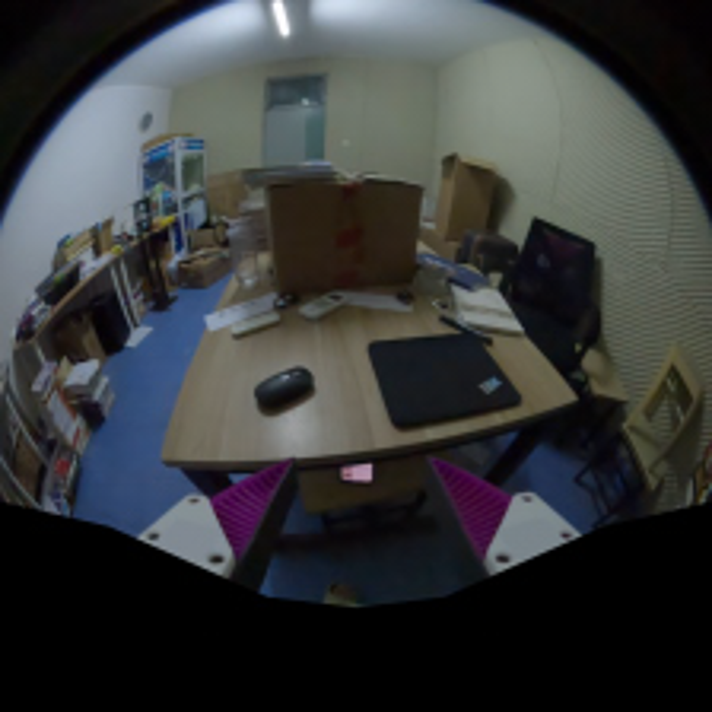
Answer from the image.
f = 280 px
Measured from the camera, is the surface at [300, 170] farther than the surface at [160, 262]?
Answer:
No.
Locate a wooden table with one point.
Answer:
[239, 427]
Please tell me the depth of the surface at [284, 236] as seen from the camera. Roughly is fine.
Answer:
About 63 cm from the camera.
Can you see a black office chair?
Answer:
Yes.
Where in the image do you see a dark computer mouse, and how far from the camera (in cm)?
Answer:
[284, 389], 43 cm
